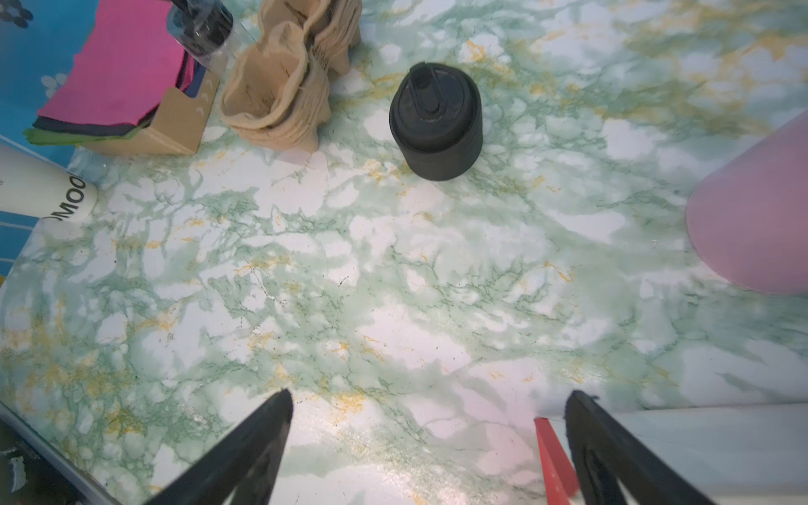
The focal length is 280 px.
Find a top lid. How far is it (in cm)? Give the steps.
Location: (433, 102)
Opposite edges: (395, 96), (471, 120)
Size in pixels = sqrt((471 - 395)^2 + (120 - 96)^2) = 80 px
True size: about 7.5 cm
Depth = focal length * true size / size in pixels = 280 * 7.5 / 80 = 26.2 cm
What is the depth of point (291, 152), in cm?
36.2
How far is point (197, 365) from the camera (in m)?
0.318
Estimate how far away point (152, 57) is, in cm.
39.3
